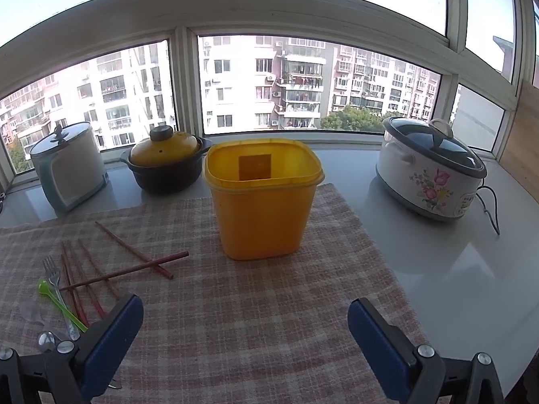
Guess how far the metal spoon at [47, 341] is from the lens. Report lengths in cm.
23.8 centimeters, roughly.
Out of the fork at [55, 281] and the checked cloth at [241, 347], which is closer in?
The checked cloth, I think.
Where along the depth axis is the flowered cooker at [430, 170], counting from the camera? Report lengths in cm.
35.2 centimeters from the camera.
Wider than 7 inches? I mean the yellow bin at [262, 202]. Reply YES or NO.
NO.
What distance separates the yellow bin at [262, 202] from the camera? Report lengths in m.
It's 0.276 meters away.
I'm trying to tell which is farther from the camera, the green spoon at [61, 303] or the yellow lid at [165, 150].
Looks like the yellow lid.
